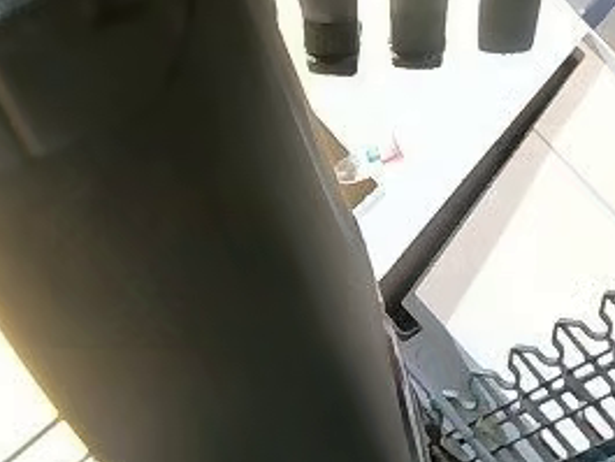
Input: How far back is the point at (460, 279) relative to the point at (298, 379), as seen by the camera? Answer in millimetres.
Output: Approximately 548 millimeters
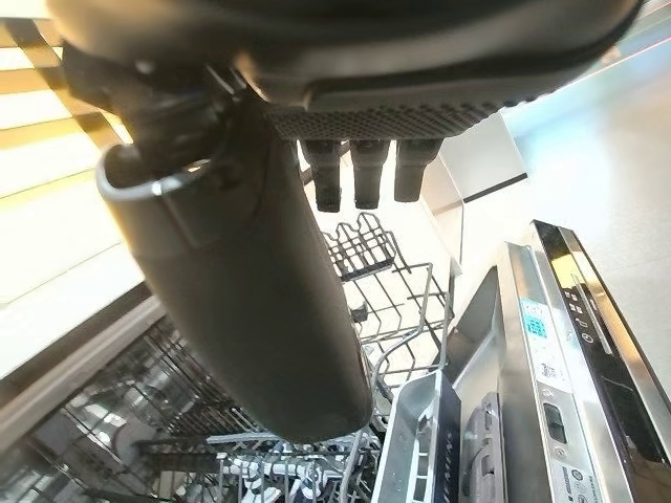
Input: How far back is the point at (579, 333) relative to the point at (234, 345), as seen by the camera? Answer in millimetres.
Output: Approximately 187 millimeters
